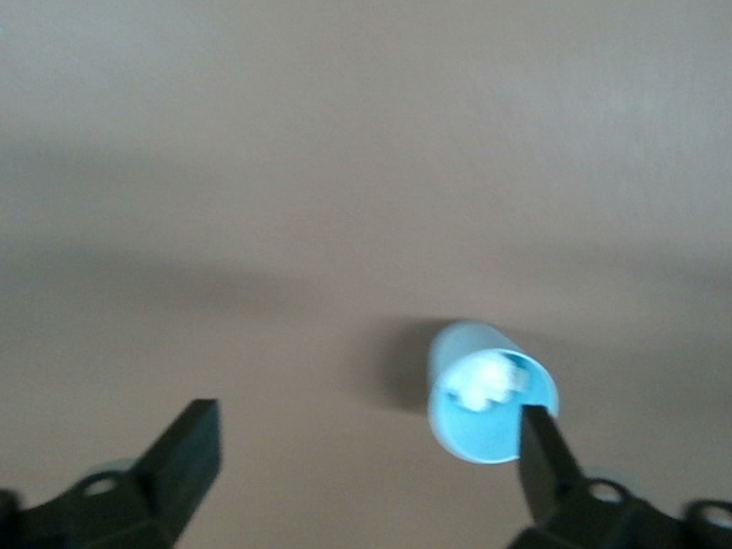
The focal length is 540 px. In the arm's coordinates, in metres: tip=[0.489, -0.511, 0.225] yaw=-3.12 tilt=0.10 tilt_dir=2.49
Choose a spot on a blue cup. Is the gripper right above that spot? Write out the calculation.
Blue cup: at (483, 377)
Going straight down, the gripper lands at: (364, 273)
Offset right in the image ~ 0.078 m
Offset up in the image ~ -0.065 m
Image right, in the arm's axes = (cos(yaw), sin(yaw)) = (cos(-3.12), sin(-3.12)) = (-1.000, -0.022)
Image up, in the arm's axes = (-sin(yaw), cos(yaw)) = (0.022, -1.000)
Move = offset right * image right + offset up * image up = 0.078 * (-1.000, -0.022) + (-0.065) * (0.022, -1.000) = (-0.079, 0.063) m
Target = tip + move = (0.489, -0.511) + (-0.079, 0.063) = (0.410, -0.448) m
Distance to move = sqrt((-0.079)**2 + 0.063**2) = 0.101 m
Lined up (within 0.02 m)? 0.101 >= 0.02, so no
